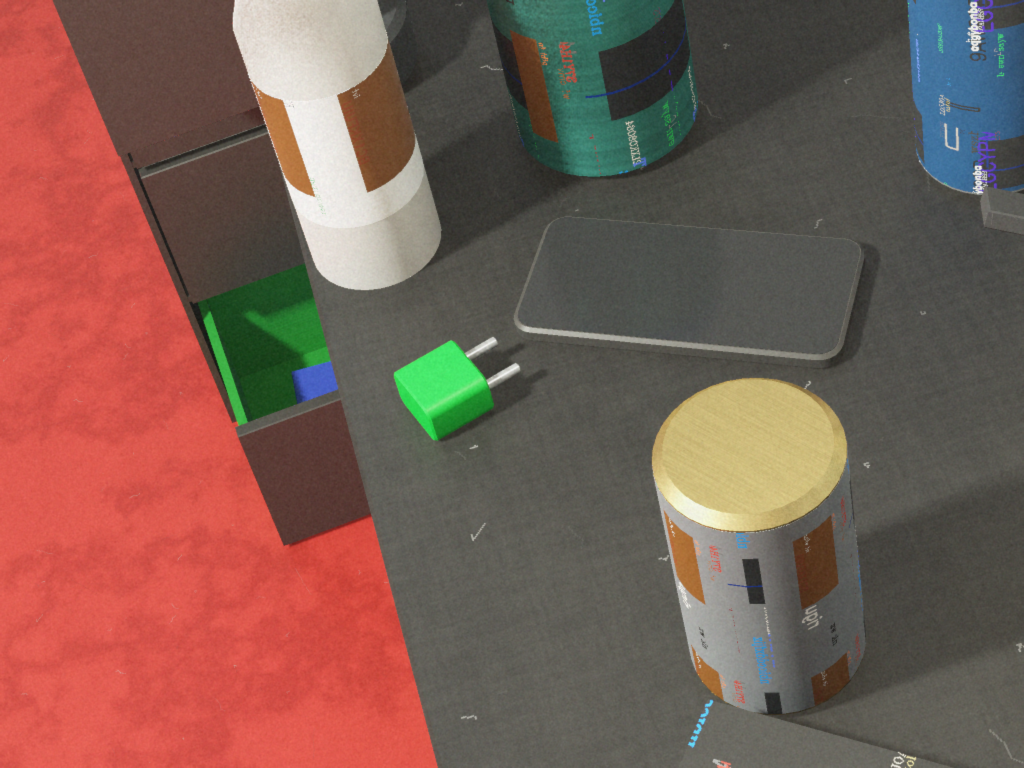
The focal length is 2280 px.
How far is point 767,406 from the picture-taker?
0.779 meters

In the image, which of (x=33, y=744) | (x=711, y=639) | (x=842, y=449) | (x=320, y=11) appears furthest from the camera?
(x=33, y=744)

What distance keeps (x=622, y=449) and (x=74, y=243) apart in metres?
1.417

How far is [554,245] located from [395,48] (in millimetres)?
146

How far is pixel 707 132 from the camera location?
1.046 metres

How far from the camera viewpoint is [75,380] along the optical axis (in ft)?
7.010

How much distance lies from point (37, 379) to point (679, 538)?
4.791 ft

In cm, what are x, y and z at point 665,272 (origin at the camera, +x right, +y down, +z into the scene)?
(6.6, -4.8, 98.3)

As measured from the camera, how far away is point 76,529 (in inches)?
79.46

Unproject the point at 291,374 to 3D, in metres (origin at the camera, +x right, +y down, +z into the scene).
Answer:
(-0.201, -0.009, 2.081)

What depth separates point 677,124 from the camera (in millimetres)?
1028

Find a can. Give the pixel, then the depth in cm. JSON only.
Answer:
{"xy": [763, 543], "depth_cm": 75.6}

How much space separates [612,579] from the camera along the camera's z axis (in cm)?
89.4

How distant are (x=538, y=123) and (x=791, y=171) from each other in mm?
115

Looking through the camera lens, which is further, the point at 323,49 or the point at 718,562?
the point at 323,49

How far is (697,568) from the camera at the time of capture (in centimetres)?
78.1

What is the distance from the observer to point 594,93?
3.258ft

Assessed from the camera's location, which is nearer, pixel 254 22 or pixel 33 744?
pixel 254 22
